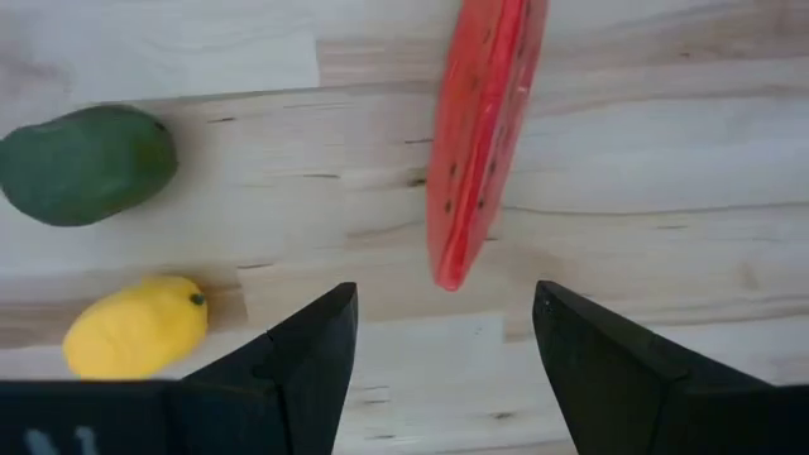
Q: Determine whether the pale yellow fruit at (139,329) lies to the right or left of the gripper in image coordinates.
A: left
Q: Is the green avocado to the right of the red watermelon slice or to the left of it, in the image?
A: left
